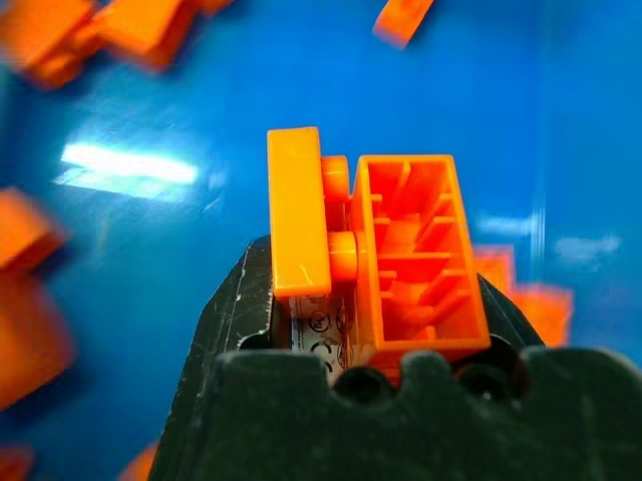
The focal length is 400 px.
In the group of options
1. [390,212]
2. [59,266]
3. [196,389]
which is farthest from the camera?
[59,266]

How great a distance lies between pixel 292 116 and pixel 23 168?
92 mm

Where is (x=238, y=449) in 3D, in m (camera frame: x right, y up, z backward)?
(-0.009, -0.025, -0.047)

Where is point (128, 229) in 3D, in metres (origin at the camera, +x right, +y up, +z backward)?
(-0.062, 0.003, -0.130)

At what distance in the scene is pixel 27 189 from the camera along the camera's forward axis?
0.415ft

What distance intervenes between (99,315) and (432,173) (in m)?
0.11

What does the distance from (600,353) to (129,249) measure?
0.414 ft

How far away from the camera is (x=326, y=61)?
154 mm

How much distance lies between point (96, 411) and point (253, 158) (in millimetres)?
95

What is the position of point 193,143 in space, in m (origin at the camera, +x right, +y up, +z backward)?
(-0.043, 0.034, -0.139)

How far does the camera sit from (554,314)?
0.435 feet

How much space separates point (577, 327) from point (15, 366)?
16.3 cm

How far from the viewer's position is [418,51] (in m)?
0.16

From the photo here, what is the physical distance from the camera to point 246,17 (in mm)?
152

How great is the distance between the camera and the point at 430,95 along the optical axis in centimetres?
15.8

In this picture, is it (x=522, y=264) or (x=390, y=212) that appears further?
(x=522, y=264)

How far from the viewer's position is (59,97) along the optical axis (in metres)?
0.13

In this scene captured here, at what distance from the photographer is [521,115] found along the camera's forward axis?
162 millimetres

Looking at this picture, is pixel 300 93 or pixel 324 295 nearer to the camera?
pixel 324 295

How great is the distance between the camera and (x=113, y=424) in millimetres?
117

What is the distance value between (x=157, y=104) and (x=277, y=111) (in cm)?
4.2

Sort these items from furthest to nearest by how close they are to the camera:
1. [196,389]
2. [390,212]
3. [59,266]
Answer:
[59,266] > [390,212] > [196,389]

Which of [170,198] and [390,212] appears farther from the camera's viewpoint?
[170,198]
